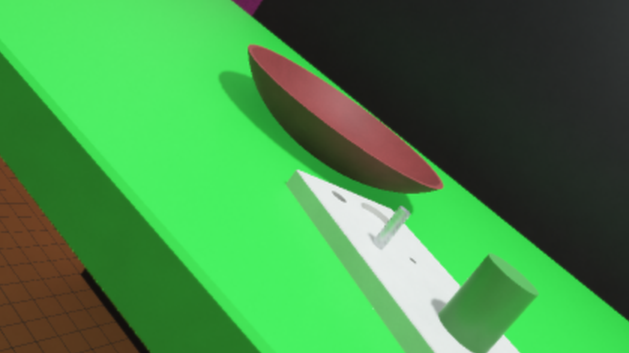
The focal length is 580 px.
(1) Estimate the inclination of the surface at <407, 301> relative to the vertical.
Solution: 89°
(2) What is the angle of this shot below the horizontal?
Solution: 15°
